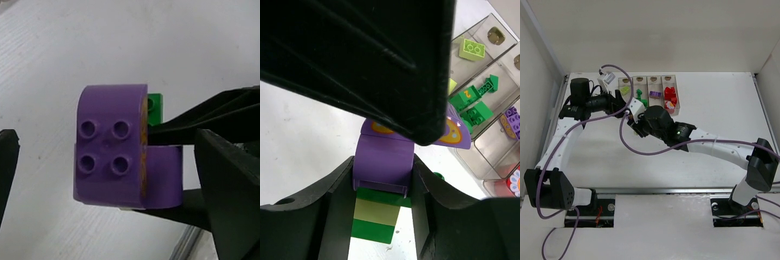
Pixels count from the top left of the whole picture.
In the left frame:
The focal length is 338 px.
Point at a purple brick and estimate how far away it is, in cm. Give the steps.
Position in the image: (113, 155)
Endpoints: (127, 84), (127, 206)
Apparent span = 206 − 84 = 122 px
Actual span ≈ 5.6 cm
Depth = focal length × actual span / apparent span = 338 × 5.6 / 122 = 15.5 cm
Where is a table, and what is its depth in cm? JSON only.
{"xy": [123, 8], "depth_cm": 51.3}
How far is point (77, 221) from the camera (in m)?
0.39
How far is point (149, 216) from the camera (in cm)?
44.5
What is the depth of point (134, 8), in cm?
52.5
